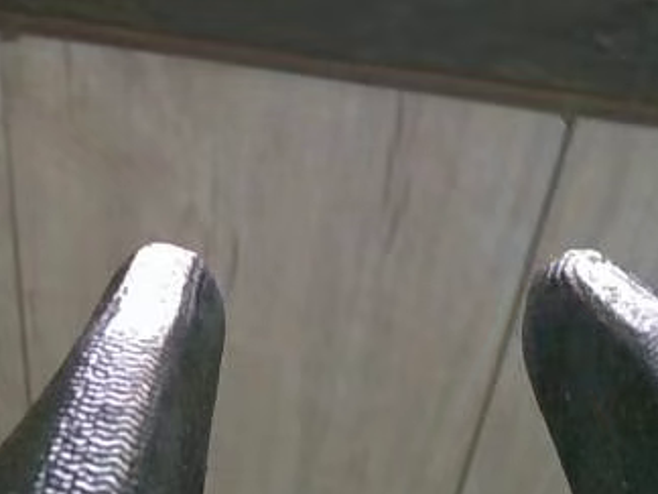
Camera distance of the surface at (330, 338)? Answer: about 0.644 meters
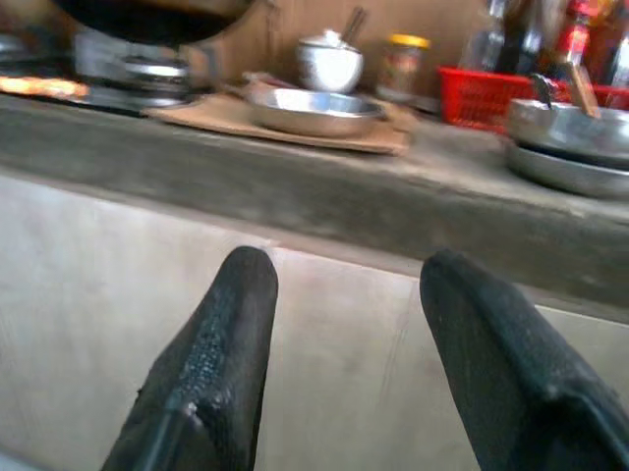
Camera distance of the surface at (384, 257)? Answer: about 0.377 meters
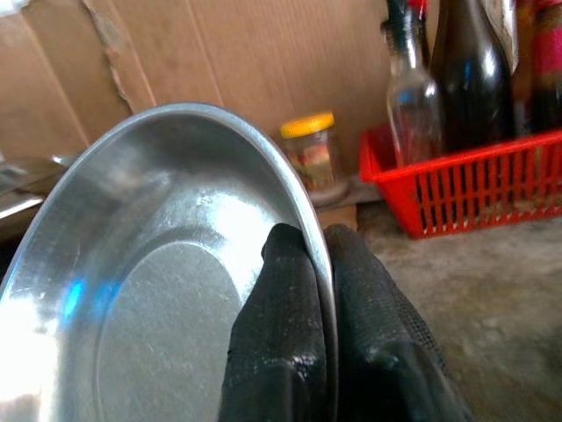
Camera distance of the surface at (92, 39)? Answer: about 0.562 meters
